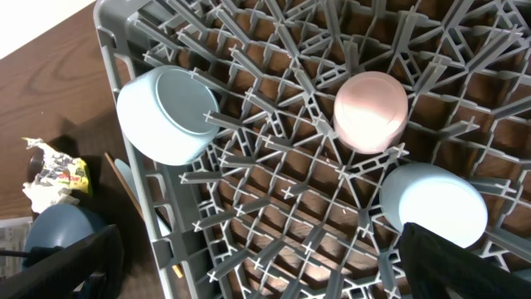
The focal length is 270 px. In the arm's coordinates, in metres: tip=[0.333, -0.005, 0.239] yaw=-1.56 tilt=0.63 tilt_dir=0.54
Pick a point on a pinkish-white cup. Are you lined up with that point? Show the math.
Pinkish-white cup: at (371, 98)
Going straight down, the gripper lands at: (332, 198)
Error right in the image: about 0.043 m
Error up in the image: about 0.089 m
Image right, in the arm's axes = (cos(yaw), sin(yaw)) = (cos(-1.56), sin(-1.56)) = (0.011, -1.000)
Image up, in the arm's axes = (-sin(yaw), cos(yaw)) = (1.000, 0.011)
Move = error right * image right + error up * image up = 0.043 * (0.011, -1.000) + 0.089 * (1.000, 0.011) = (0.089, -0.042) m
New position = tip + move = (0.333, -0.005) + (0.089, -0.042) = (0.422, -0.047) m
Length of the move = sqrt(0.089^2 + (-0.042)^2) = 0.098 m
Lined up (within 0.02 m)? 0.098 >= 0.02, so no
